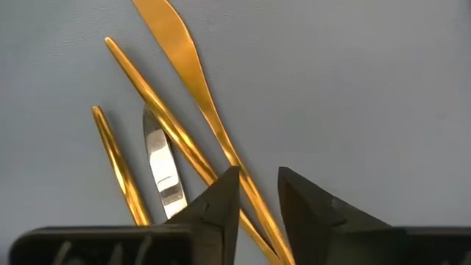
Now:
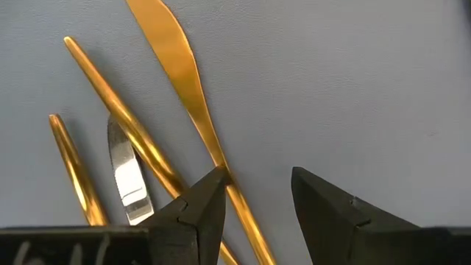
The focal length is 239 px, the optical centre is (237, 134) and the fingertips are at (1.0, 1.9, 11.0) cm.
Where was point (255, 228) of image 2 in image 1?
[266, 214]
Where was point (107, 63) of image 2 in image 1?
[141, 59]
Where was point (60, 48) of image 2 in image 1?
[100, 47]
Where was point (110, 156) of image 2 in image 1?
[144, 142]
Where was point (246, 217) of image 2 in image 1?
[258, 204]
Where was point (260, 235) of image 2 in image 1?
[272, 221]
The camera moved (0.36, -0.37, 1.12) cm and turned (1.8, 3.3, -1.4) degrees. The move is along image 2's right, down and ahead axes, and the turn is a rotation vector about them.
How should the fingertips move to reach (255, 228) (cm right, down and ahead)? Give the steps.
Match in image 1: (266, 214)
Lens distortion: small
Corrected for the turn = (266, 214) rotated by (-1.8, -3.3, 1.4) degrees = (250, 223)
Shift in x = 250 - 255 = -5 px, too small to triangulate
Depth by eye ≈ 11.9 cm
Right of the camera = (x - centre x) * depth / focal length = (255 - 237) * 11.9 / 239 = 0.9 cm
Down from the camera = (y - centre y) * depth / focal length = (228 - 134) * 11.9 / 239 = 4.7 cm
From the fingertips = (right, down, depth) - fingertips = (0.9, 4.7, 11.9) - (1.0, 1.9, 11.0) = (-0.1, 2.8, 0.9) cm
Between the fingers? no
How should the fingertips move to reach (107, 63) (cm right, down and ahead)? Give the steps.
Match in image 1: (141, 59)
Lens distortion: small
Corrected for the turn = (141, 59) rotated by (-1.8, -3.3, 1.4) degrees = (127, 63)
Shift in x = 127 - 107 = 20 px
Pixels from centre = 127 - 237 = -110 px
Depth = (focal length * move right - pixels from centre * move ahead) / shift = (239 * 0.36 - (-110) * 1.12) / 20 = (86.04 - (-123.2)) / 20 = 209.24 / 20 = 10.5 cm
Right of the camera = (x - centre x) * depth / focal length = (107 - 237) * 10.5 / 239 = -5.7 cm
Down from the camera = (y - centre y) * depth / focal length = (63 - 134) * 10.5 / 239 = -3.1 cm
From the fingertips = (right, down, depth) - fingertips = (-5.7, -3.1, 10.5) - (1.0, 1.9, 11.0) = (-6.7, -5.0, -0.5) cm
Between the fingers? no
